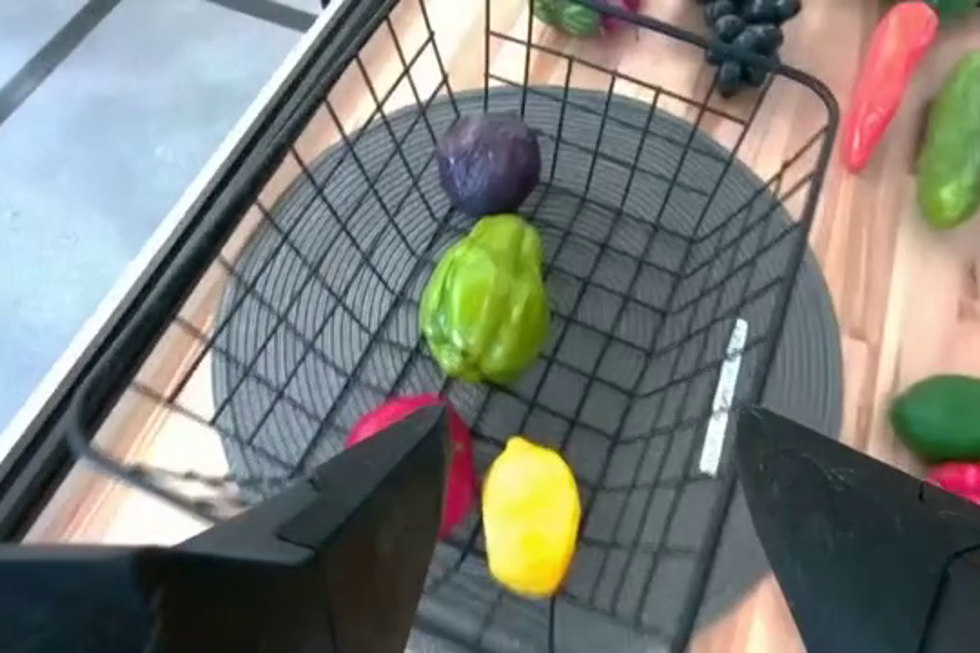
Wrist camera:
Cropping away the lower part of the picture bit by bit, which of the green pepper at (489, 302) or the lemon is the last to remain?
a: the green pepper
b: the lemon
a
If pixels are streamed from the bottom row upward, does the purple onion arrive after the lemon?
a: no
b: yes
b
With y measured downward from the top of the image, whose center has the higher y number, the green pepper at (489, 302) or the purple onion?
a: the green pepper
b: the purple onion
a
